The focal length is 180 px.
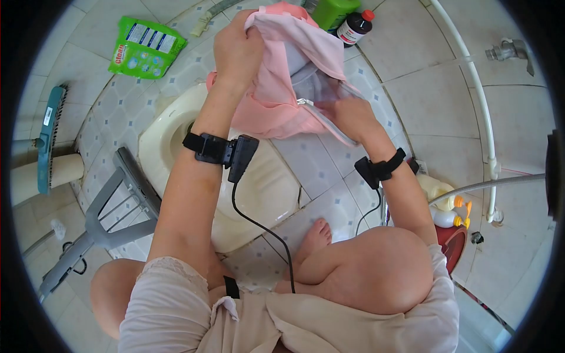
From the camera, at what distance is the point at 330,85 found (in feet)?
1.456

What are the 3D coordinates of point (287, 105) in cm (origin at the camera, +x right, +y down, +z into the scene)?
(0.2, -14.2, 34.3)

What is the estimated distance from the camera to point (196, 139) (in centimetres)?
21.3

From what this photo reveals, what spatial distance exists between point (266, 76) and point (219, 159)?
163 millimetres

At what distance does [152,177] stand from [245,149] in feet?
1.375

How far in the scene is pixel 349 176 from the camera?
53.4 centimetres

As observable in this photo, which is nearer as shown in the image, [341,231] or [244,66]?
[244,66]

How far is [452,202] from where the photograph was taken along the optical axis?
15.18 inches

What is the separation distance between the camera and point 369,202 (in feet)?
1.835

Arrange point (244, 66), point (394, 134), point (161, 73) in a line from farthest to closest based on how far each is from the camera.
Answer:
point (394, 134)
point (161, 73)
point (244, 66)

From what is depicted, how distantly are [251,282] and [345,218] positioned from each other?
0.406 m

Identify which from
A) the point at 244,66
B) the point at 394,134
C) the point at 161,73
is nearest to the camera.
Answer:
the point at 244,66

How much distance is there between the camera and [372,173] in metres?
0.347

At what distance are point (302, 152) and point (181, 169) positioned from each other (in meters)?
0.347

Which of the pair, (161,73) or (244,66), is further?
(161,73)

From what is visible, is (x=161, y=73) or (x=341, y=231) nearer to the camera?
(x=161, y=73)

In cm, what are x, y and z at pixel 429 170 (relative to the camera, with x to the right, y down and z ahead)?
(52.5, -2.2, 50.9)

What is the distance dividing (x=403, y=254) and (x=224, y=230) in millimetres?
490

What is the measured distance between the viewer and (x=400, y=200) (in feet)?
0.924

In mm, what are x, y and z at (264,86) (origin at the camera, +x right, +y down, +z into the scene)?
(-37, -156, 286)

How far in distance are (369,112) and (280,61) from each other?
0.208 metres

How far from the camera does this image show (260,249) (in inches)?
21.17

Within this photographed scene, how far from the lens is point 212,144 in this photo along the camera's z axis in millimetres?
217
